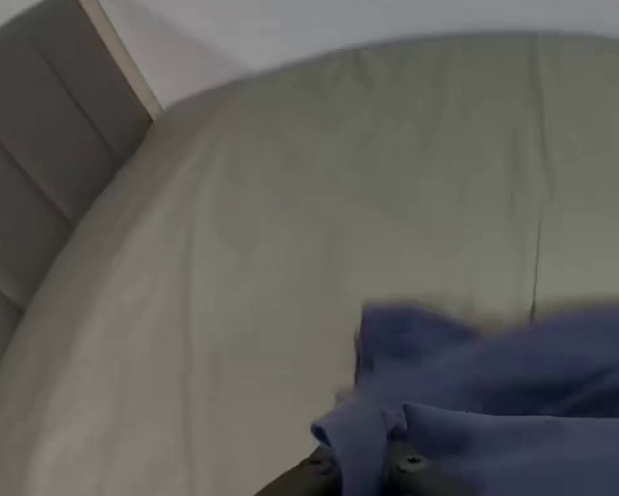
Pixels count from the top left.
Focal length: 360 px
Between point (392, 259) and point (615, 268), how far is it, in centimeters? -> Roughly 14.5 cm in a straight line.
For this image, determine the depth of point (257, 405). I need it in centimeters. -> About 19.4 cm.
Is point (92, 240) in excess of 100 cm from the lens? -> no
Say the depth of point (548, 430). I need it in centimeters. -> That's 12.3 cm.
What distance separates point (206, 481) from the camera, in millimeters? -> It's roughly 172 mm from the lens.
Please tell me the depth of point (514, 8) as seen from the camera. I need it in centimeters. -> It's about 44.3 cm away.
